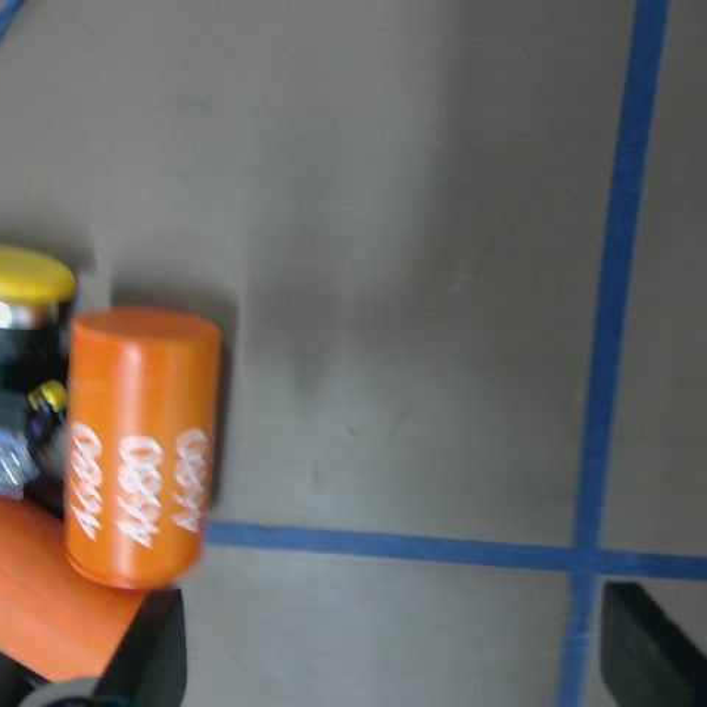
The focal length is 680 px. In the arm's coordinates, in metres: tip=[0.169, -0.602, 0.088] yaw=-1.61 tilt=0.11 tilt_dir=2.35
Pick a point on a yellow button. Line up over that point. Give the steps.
Yellow button: at (16, 276)
Spot straight below the gripper: (388, 463)
Offset right in the picture ≈ -0.118 m
Offset up in the picture ≈ 0.072 m
Picture right, in the arm's axes = (cos(yaw), sin(yaw)) = (cos(-1.61), sin(-1.61)) = (-0.039, -0.999)
Picture up, in the arm's axes = (-sin(yaw), cos(yaw)) = (0.999, -0.039)
Move = offset right × picture right + offset up × picture up = -0.118 × (-0.039, -0.999) + 0.072 × (0.999, -0.039) = (0.077, 0.115) m
Target = tip + move = (0.169, -0.602) + (0.077, 0.115) = (0.246, -0.487) m
Distance to move = √(0.077² + 0.115²) = 0.138 m
Lined up before moving (within 0.02 m)? 0.138 ≥ 0.02, so no
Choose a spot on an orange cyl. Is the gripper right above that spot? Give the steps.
Orange cyl: at (145, 364)
Spot straight below the gripper: (388, 463)
Offset right in the picture ≈ -0.073 m
Offset up in the picture ≈ 0.046 m
Picture right, in the arm's axes = (cos(yaw), sin(yaw)) = (cos(-1.61), sin(-1.61)) = (-0.039, -0.999)
Picture up, in the arm's axes = (-sin(yaw), cos(yaw)) = (0.999, -0.039)
Move = offset right × picture right + offset up × picture up = -0.073 × (-0.039, -0.999) + 0.046 × (0.999, -0.039) = (0.049, 0.071) m
Target = tip + move = (0.169, -0.602) + (0.049, 0.071) = (0.218, -0.531) m
Distance to move = √(0.049² + 0.071²) = 0.086 m
Lined up (within 0.02 m)? 0.086 ≥ 0.02, so no
